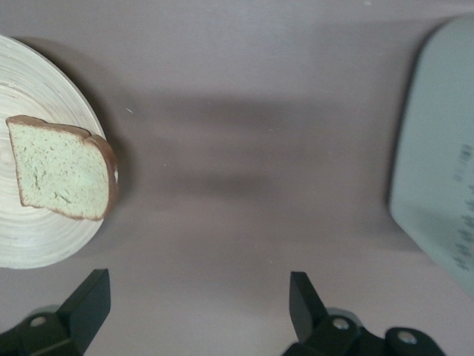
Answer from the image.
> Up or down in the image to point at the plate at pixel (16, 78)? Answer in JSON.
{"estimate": "up"}
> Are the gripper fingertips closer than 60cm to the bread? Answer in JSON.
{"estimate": true}
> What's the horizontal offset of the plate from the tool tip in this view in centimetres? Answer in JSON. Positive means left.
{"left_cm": 22.5}
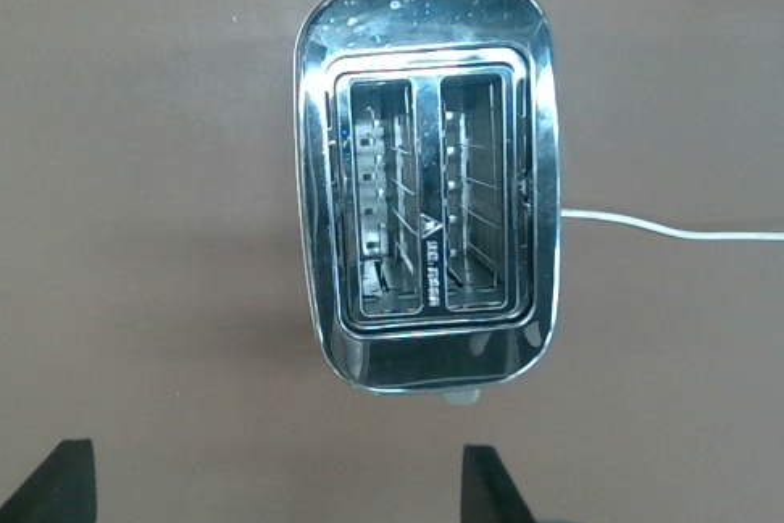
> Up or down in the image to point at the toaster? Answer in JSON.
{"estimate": "up"}
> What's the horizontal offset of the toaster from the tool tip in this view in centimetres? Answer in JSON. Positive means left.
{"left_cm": -7.5}
